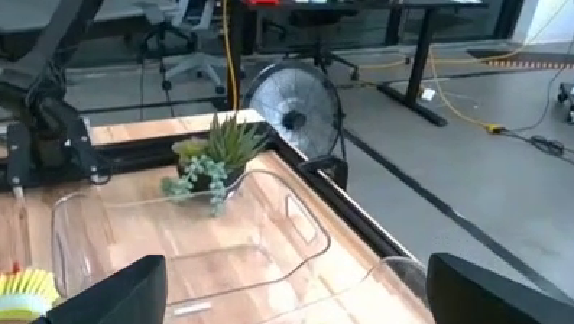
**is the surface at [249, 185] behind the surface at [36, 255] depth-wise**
yes

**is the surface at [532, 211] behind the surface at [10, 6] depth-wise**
yes

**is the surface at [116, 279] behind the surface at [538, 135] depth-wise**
no

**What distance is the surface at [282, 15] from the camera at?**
approx. 3.821 m

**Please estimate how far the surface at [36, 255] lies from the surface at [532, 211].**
approx. 2.401 m

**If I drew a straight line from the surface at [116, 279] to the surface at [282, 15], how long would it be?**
approx. 3.918 m

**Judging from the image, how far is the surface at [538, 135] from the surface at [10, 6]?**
approx. 3.214 m

